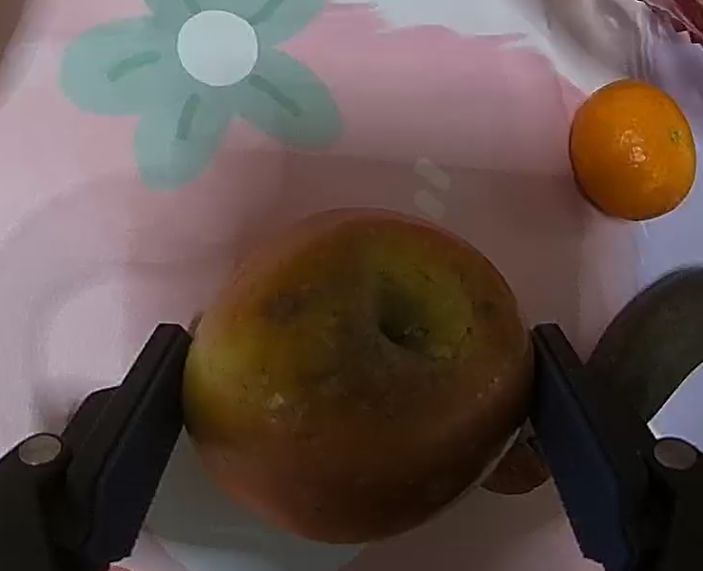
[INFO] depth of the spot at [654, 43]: 20.7 centimeters
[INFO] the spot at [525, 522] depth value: 16.9 centimeters
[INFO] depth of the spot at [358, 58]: 15.1 centimeters
